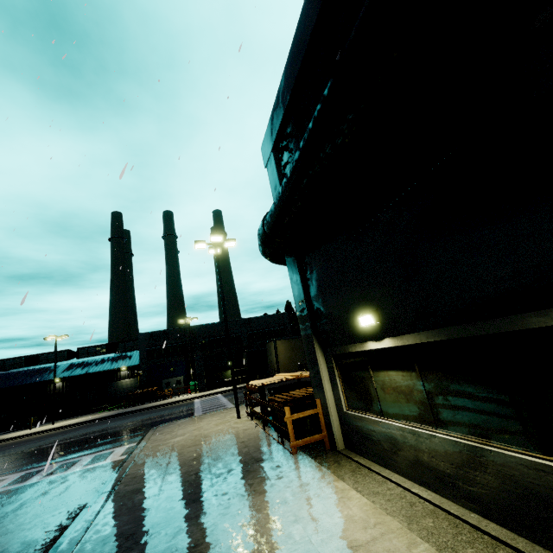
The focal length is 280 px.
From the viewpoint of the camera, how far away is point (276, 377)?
14.0 metres

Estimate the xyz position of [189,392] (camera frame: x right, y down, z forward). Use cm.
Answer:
(-1253, 1677, 3991)

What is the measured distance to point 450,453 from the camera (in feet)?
14.4

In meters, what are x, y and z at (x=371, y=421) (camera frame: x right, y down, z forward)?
(2.18, 3.30, 6.30)

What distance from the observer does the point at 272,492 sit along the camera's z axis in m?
5.75

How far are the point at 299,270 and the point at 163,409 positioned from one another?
85.6 ft

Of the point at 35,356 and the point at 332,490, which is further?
the point at 35,356

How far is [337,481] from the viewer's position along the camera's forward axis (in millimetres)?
5660

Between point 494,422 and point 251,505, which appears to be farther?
point 251,505

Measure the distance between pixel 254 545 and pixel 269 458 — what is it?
3668 millimetres

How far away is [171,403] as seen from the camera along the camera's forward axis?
30.7 metres

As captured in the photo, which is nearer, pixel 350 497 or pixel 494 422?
pixel 494 422

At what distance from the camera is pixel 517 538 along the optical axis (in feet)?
11.5

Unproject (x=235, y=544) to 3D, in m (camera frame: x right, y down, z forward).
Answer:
(-0.64, 4.17, 4.30)

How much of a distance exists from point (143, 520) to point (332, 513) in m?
3.91

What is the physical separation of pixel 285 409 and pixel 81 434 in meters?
22.1

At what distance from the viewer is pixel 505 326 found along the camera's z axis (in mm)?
3443

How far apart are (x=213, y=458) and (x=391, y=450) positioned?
18.5 ft

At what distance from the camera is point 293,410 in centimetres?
1036

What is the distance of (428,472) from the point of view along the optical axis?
486cm

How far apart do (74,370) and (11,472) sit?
3474 centimetres

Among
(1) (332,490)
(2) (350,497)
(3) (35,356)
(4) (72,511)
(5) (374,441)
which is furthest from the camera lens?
(3) (35,356)

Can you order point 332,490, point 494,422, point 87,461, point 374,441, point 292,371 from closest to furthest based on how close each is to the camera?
point 494,422
point 332,490
point 374,441
point 87,461
point 292,371
